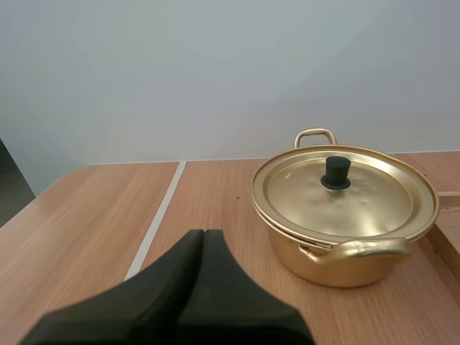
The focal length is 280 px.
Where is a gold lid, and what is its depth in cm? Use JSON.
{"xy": [389, 200], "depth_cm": 24.9}
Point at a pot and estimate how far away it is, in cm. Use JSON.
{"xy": [343, 210], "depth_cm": 24.1}
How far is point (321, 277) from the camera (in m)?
0.248
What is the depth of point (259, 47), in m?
0.402
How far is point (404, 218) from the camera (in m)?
0.232
